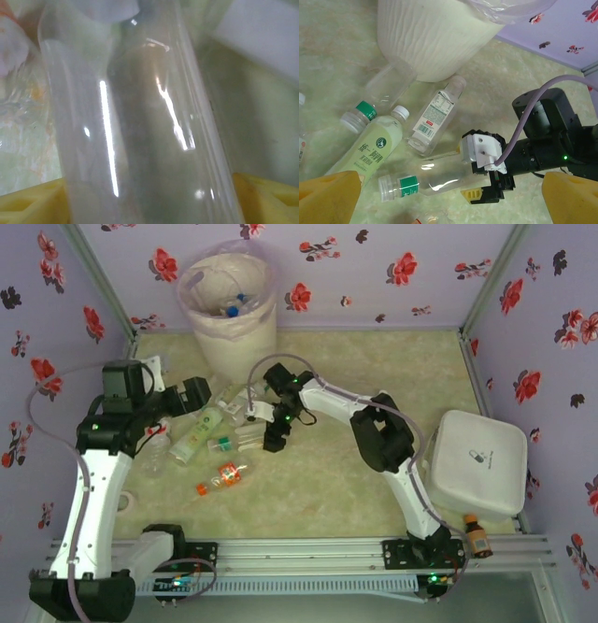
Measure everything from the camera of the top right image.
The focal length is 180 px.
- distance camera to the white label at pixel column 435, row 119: 0.341 m
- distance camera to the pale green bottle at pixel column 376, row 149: 0.286 m
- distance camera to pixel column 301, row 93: 0.320 m
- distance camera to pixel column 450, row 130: 0.425 m
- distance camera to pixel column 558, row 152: 0.255 m
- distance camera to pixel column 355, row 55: 0.386 m
